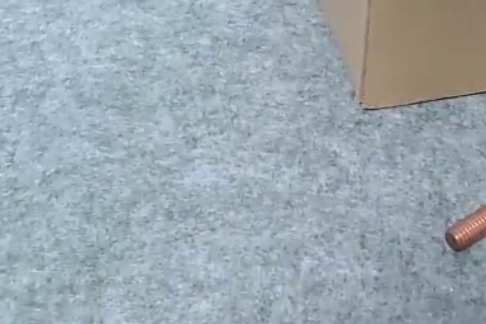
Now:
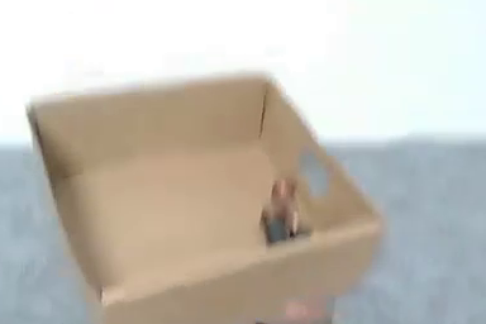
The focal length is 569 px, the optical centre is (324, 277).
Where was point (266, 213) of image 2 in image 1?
out of view
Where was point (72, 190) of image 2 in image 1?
out of view
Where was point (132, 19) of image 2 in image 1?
out of view
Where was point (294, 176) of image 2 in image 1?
out of view
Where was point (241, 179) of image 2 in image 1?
out of view
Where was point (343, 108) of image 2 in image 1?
out of view
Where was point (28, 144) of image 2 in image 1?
out of view
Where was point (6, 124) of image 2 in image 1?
out of view
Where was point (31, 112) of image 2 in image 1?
out of view
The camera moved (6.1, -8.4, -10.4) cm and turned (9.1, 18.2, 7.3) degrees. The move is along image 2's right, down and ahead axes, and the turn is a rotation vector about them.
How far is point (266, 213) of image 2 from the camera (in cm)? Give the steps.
Same point in image 1: out of view, so can't triangulate
Depth ≈ 45.7 cm
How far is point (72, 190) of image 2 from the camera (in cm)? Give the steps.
Same point in image 1: out of view, so can't triangulate
Depth ≈ 44.0 cm
